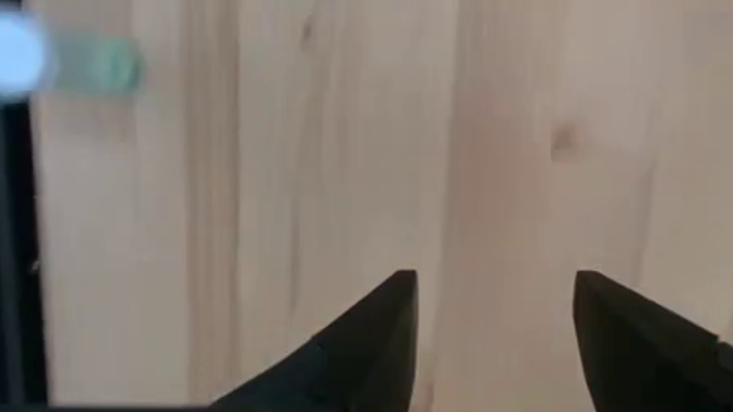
Is the white cap left or right of the gripper, and by how much? A rough figure will do.
Answer:
149 millimetres left
Distance from the jaw tips to the white cap along the approach axis? A rough figure will do.
Answer:
76 millimetres
Homework: given the wrist camera view, must the robot's hand move up or down to point directly at the white cap?
Answer:
up
